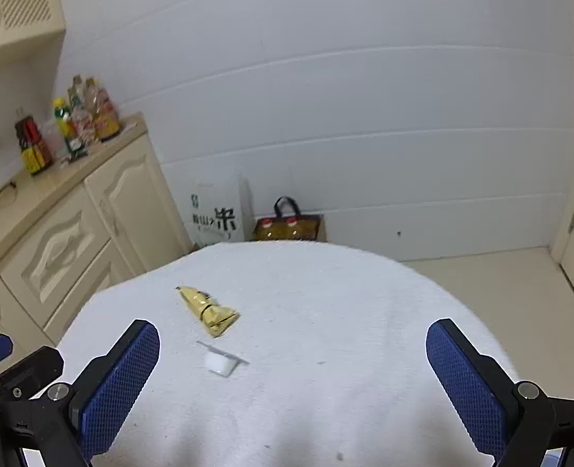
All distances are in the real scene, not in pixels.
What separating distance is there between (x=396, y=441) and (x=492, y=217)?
118.4cm

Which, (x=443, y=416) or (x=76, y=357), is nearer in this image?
(x=443, y=416)

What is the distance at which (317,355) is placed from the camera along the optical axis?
286 millimetres

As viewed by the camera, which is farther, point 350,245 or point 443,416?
point 350,245

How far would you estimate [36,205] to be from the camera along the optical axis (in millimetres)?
635

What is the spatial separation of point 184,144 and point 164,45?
0.374 meters

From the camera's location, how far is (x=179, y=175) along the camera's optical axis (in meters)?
1.190

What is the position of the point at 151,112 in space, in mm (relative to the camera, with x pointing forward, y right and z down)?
(1047, -496, -439)

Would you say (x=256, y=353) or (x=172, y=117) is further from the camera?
(x=172, y=117)

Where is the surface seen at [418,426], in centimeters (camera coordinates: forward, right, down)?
(20.5, 10.2, 15.2)

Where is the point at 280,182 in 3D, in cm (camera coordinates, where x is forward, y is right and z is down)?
(115.1, -2.2, -18.4)

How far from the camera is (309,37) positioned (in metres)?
0.843

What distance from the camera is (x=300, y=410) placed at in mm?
242

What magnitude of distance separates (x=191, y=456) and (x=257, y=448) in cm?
5.9

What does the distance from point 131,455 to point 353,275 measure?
0.996 ft

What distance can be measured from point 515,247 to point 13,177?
214.2 cm

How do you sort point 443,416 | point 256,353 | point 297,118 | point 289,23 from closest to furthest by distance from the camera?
point 443,416 → point 256,353 → point 289,23 → point 297,118

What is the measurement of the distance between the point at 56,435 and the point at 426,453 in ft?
0.783

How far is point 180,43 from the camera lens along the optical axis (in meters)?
0.890

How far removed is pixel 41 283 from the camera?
63.2 centimetres

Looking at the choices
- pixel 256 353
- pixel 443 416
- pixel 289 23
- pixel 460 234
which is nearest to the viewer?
pixel 443 416

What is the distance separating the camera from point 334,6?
2.531ft

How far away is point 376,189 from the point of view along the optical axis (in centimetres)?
111.5
